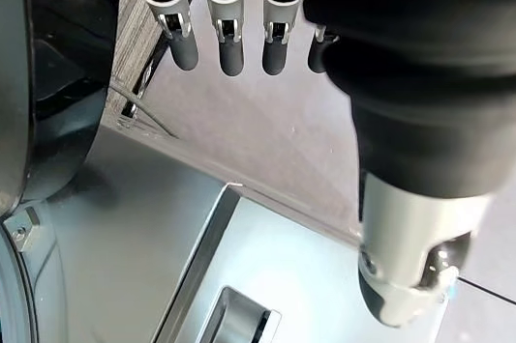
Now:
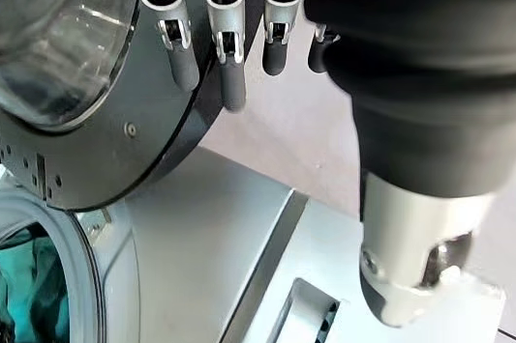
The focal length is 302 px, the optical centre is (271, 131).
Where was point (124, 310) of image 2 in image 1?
[53, 320]
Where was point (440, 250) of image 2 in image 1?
on the gripper
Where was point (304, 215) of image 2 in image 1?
[234, 217]
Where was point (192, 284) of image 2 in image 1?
[119, 293]
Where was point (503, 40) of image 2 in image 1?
on the gripper
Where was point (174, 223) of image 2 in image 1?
[100, 227]
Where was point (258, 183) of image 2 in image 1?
[188, 180]
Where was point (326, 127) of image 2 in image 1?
[301, 93]
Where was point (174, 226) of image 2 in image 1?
[100, 230]
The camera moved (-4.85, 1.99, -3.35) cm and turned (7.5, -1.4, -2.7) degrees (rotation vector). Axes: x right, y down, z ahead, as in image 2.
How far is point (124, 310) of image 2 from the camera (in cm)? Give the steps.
Match in image 1: (53, 320)
Lens distortion: small
With the camera's turn undone = (53, 320) rotated by (-7.5, 1.4, 2.7) degrees = (34, 364)
Parallax in x = 34 − 124 = -90 px
Pixels from centre = 34 − 271 = -237 px
Depth = (focal length × move right − pixels from centre × move ahead) ÷ parallax = (302 × (-4.85) − (-237) × (-3.35)) ÷ (-90) = (-1464.7 − 793.95) ÷ (-90) = -2258.65 ÷ (-90) = 25.1 cm
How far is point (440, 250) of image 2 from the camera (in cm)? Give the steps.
Match in image 1: it moves with the camera, so can't triangulate
Depth by eye ≈ 7.0 cm
